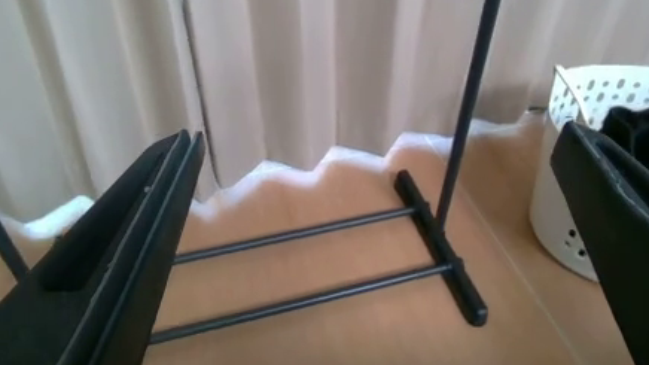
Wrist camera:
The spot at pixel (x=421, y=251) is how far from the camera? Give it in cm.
Looks like 109.4 cm.

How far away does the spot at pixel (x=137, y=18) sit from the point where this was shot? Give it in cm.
Maybe 88.7 cm.

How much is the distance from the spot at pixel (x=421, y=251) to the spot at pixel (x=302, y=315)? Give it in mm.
Looks like 303 mm.

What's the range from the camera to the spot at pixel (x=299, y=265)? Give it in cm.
I'd say 106.4 cm.

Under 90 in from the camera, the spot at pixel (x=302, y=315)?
yes

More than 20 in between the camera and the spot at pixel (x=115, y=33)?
yes

